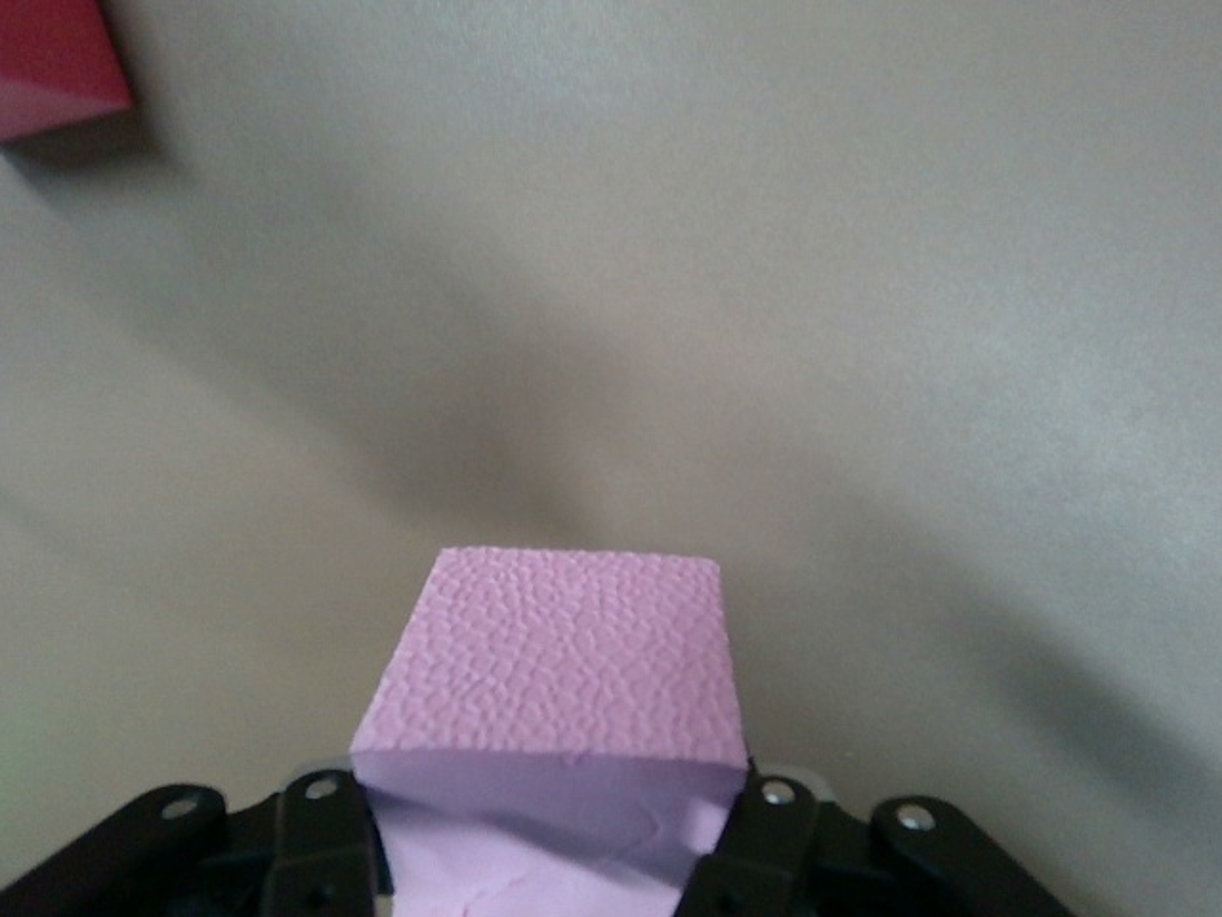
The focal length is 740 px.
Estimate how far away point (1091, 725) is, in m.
0.274
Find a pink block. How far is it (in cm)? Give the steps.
Position in the image: (548, 753)
Opposite edges: (358, 732), (739, 732)
Size in pixels = 739 - 358 = 381 px
Physical size ~ 5.8 cm
Depth = focal length * physical size / size in pixels = 740 * 5.8 / 381 = 11.3 cm
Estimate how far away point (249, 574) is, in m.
0.303
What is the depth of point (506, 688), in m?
0.120
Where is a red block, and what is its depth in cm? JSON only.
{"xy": [62, 77], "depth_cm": 22.3}
